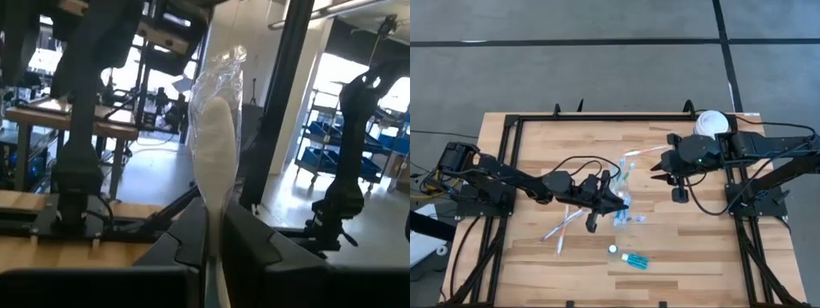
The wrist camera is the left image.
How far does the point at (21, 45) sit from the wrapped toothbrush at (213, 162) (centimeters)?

Around 13.1 cm, point to point.

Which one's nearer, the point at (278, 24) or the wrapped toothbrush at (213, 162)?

The wrapped toothbrush at (213, 162) is nearer the lens.

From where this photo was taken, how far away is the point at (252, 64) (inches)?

179.0 in from the camera.

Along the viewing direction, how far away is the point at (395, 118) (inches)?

Roughly 195.4 in from the viewpoint.

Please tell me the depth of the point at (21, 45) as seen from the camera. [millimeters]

The depth is 145 mm.

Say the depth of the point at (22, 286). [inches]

1.3 in or so.

